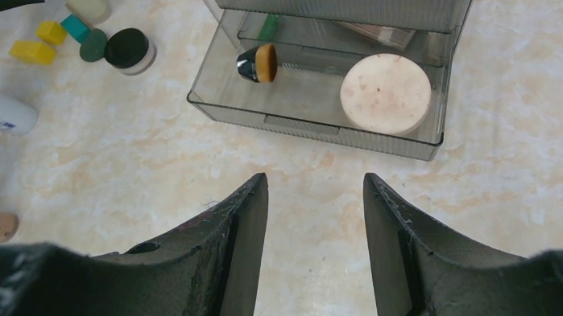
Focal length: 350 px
Measured at the fingertips, my distance to the beige round disc is 8.5 inches.
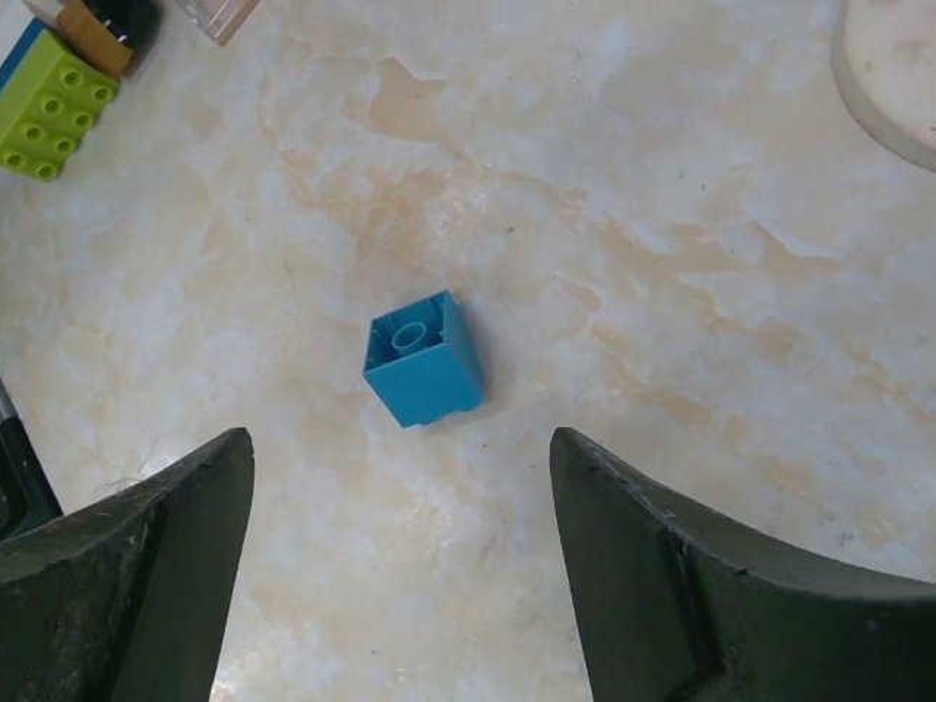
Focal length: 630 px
Measured at the fingertips, my distance to the blue cube is 2.4 inches.
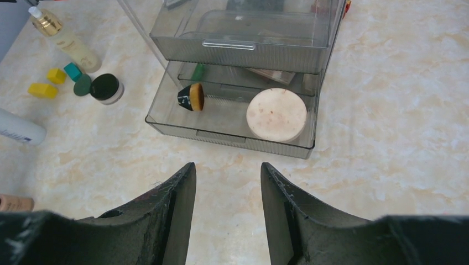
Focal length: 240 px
Measured at the fingertips, my distance to the beige round disc is 8.7 inches.
